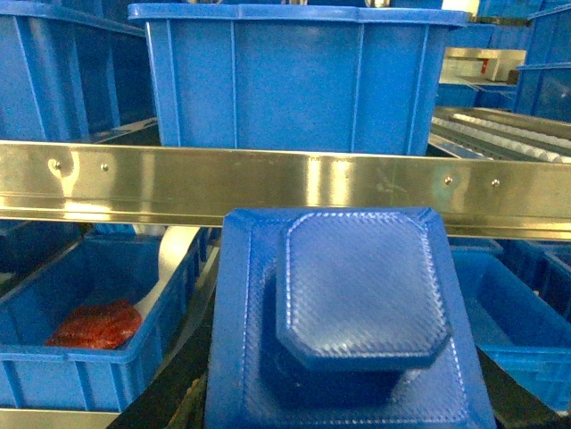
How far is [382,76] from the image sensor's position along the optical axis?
385 mm

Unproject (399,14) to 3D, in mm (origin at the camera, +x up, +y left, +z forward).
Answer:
(205, -103, 353)

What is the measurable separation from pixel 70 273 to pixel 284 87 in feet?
2.901

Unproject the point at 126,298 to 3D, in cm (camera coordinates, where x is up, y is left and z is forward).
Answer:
(-21.6, 48.3, 103.5)

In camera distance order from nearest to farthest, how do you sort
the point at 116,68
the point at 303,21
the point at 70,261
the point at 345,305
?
the point at 345,305, the point at 303,21, the point at 116,68, the point at 70,261

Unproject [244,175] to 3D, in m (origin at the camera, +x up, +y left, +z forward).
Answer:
(0.053, 0.055, 0.398)

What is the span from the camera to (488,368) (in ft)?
0.223

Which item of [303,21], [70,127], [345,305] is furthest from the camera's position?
[70,127]

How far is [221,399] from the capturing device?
0.060 metres

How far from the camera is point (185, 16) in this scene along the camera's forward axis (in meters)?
0.353

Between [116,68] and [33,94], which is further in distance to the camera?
[116,68]

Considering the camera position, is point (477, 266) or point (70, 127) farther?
point (477, 266)

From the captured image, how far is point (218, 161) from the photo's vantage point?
390 millimetres

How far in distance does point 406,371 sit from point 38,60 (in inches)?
19.21

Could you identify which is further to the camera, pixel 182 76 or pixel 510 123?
pixel 510 123

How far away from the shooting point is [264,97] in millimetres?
393

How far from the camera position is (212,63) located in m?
0.378

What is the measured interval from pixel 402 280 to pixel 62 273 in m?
1.090

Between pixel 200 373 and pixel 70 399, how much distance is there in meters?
0.792

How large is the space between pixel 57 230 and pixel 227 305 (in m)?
1.175

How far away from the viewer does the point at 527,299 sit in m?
0.893

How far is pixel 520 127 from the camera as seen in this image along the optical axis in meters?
1.004

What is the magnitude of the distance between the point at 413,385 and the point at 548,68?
4.410 ft
